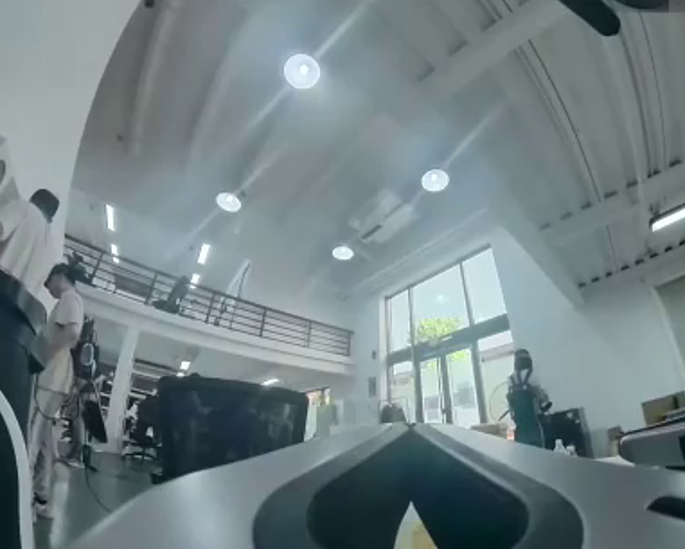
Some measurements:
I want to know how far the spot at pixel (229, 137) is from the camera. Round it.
approx. 15 feet
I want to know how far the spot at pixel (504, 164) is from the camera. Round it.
approx. 6 feet
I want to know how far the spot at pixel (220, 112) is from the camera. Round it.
approx. 14 feet
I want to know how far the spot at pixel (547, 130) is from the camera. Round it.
approx. 5 feet
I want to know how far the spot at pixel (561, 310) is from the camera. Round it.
approx. 11 feet
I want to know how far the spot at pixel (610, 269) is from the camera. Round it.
approx. 9 feet
